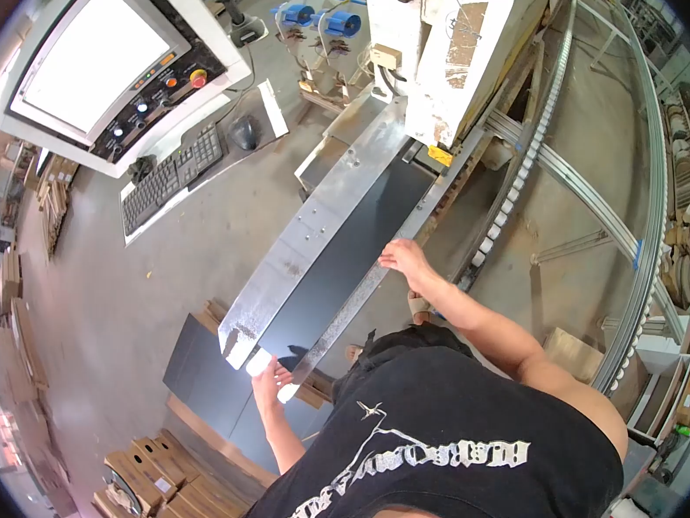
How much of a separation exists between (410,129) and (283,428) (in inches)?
26.53

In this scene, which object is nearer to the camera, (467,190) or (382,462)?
(382,462)

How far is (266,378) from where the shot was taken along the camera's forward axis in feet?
1.63

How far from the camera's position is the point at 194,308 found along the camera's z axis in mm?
1671

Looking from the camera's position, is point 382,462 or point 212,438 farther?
point 212,438

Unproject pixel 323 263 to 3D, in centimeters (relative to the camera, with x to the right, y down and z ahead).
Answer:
(-4.8, 1.0, 60.7)

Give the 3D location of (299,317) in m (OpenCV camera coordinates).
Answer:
(-0.105, 0.133, 0.603)

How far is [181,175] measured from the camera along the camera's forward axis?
0.59 metres

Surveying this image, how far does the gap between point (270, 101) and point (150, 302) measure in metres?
2.00

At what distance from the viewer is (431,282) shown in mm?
447

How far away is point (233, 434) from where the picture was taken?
1.25 m

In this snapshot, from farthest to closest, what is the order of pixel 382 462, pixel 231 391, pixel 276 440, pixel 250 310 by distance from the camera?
pixel 231 391
pixel 250 310
pixel 276 440
pixel 382 462

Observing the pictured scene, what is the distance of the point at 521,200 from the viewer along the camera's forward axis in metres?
1.39

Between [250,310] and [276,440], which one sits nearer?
[276,440]

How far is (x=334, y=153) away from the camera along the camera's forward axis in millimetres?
1007

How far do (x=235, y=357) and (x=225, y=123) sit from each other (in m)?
0.62

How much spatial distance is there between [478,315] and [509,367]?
0.11 m

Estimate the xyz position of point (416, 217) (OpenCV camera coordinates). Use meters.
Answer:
(0.166, -0.098, 0.605)

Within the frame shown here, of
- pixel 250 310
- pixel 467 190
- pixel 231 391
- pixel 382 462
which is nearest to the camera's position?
pixel 382 462

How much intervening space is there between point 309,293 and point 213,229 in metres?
1.43

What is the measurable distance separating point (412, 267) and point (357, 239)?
0.18 meters

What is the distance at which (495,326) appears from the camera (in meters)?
0.39

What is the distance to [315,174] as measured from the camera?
1.01 metres
